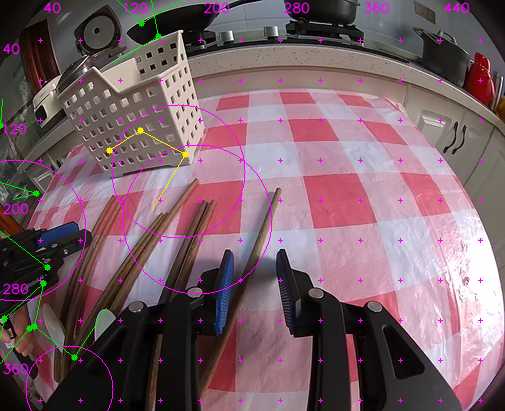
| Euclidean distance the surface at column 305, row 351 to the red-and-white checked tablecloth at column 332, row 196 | 5 inches. |
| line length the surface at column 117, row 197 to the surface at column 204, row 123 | 6 inches. |
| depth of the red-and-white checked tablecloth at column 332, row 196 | 6 inches. |
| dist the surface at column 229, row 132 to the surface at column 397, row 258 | 9 inches. |
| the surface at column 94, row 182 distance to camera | 9 inches. |
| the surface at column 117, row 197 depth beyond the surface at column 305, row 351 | 4 inches. |
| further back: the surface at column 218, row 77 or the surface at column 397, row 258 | The surface at column 218, row 77. |
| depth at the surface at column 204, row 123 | 11 inches. |
